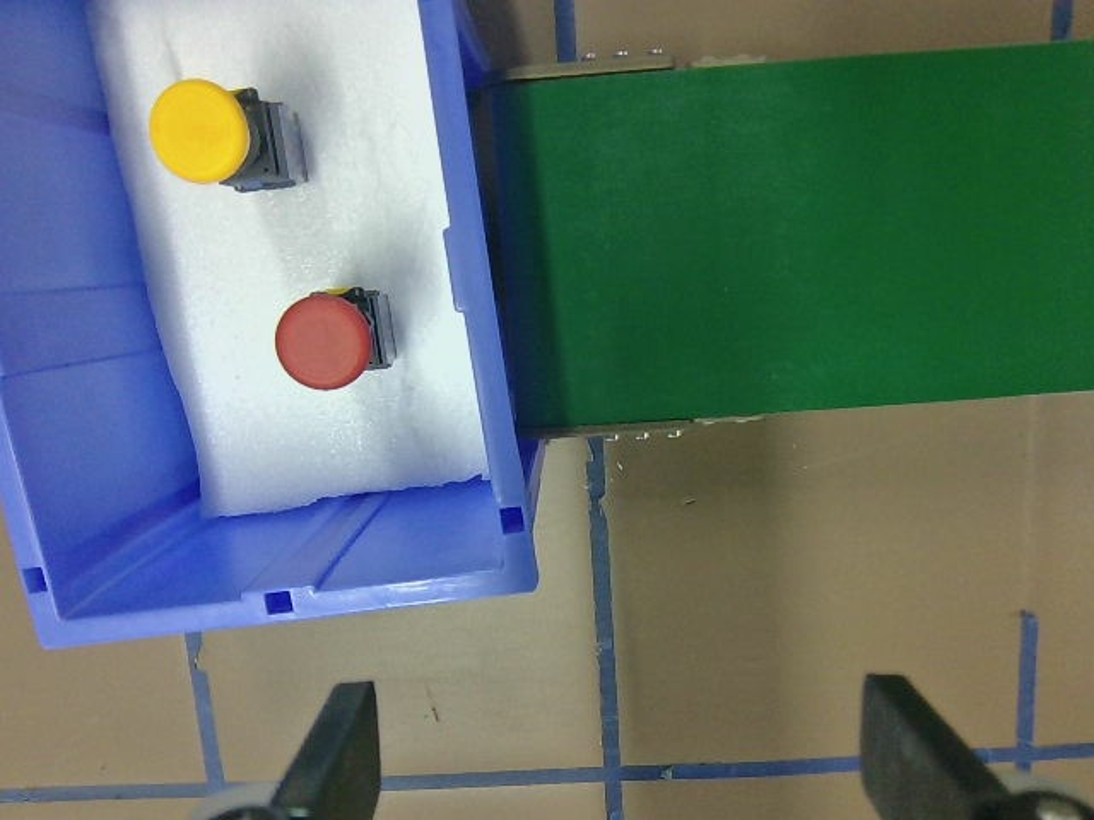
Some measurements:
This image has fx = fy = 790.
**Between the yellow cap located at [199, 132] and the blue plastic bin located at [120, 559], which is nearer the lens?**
The yellow cap is closer to the camera.

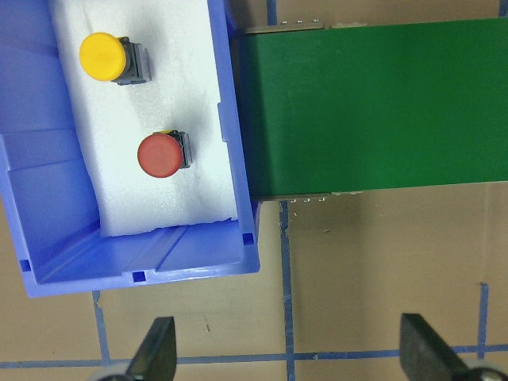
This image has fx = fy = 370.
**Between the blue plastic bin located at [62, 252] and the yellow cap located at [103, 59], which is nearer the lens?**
The yellow cap is closer to the camera.

